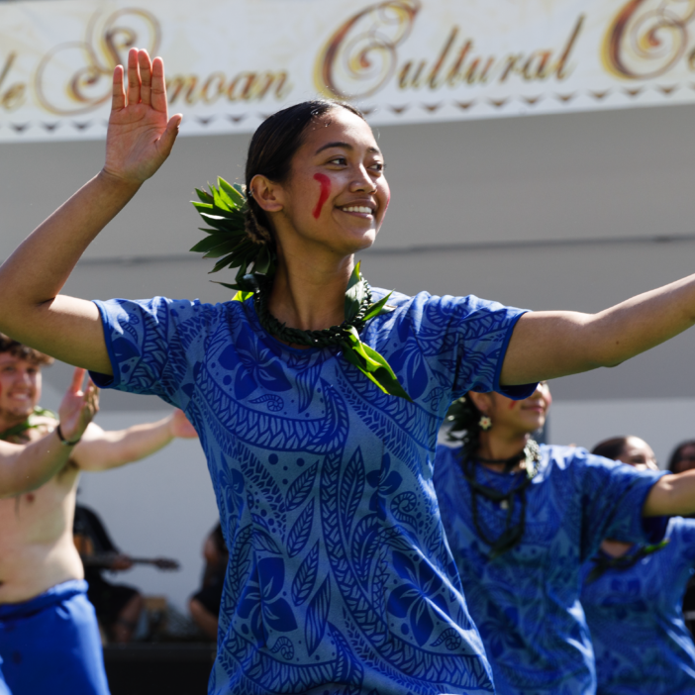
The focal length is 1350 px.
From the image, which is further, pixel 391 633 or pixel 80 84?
pixel 80 84

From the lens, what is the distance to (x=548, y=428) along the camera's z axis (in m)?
11.9

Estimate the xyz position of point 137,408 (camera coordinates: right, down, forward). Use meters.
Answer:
(-1.95, 0.56, 12.56)

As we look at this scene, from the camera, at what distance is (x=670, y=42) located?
8.83m

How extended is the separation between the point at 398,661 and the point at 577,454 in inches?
80.6

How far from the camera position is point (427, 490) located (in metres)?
2.13

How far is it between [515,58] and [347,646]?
7.56m

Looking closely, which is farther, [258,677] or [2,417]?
[2,417]

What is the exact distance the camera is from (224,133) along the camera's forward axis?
989 cm

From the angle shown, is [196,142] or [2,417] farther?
[196,142]

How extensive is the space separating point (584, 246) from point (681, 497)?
750 cm

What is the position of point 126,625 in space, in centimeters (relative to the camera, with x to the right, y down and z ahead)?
(-170, 214, 1045)

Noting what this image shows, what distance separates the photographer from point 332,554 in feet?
6.74

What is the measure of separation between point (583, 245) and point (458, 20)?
2682mm

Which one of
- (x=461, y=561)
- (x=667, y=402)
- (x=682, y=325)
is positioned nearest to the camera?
(x=682, y=325)

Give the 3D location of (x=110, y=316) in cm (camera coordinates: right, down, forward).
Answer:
(-38, -5, 219)

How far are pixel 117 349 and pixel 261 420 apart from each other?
28cm

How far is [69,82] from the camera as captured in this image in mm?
9822

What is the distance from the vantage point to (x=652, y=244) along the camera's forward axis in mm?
11034

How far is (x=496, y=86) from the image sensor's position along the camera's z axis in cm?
916

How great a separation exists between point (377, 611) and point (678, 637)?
2.93 m

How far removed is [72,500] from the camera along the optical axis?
5.37 metres

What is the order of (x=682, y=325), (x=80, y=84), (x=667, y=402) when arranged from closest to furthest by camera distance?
1. (x=682, y=325)
2. (x=80, y=84)
3. (x=667, y=402)
